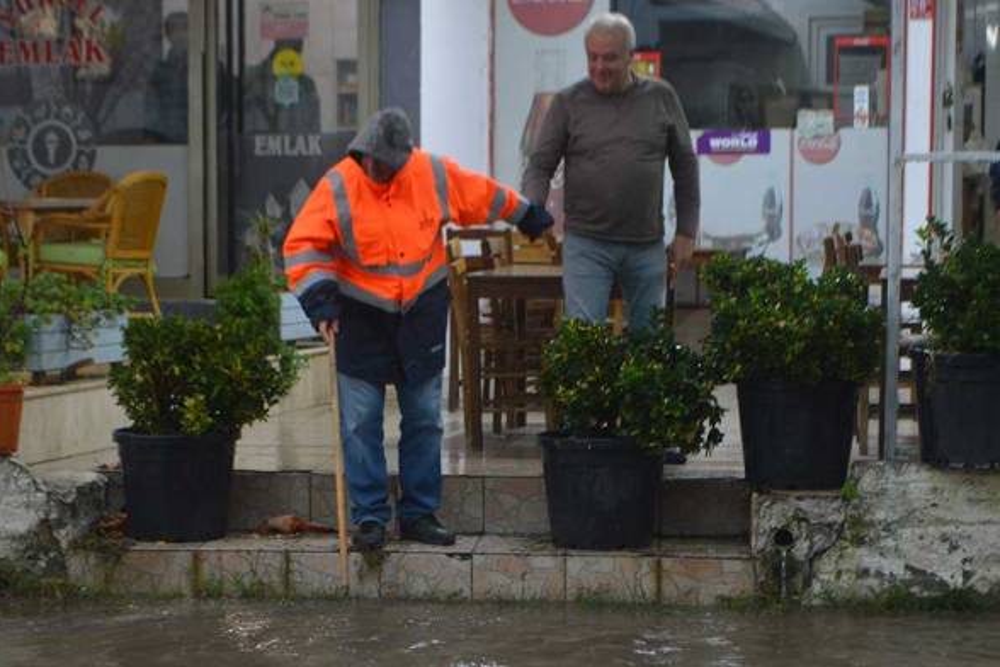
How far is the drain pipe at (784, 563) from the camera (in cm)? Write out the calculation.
Opposite edges: (783, 526), (783, 600)
Actual size ≈ 27.4 cm
Apparent size = 600 − 526 = 74 px
Focal length ≈ 4180 px
Distance from the camera = focal length × actual size / apparent size = 4180 × 27.4 / 74 = 1547.7 cm
